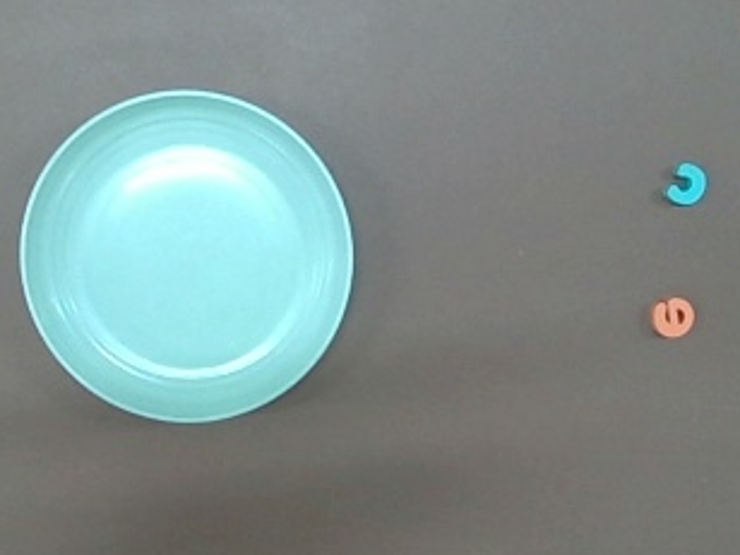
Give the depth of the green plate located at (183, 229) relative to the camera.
22.5in.
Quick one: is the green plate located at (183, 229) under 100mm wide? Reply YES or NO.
NO
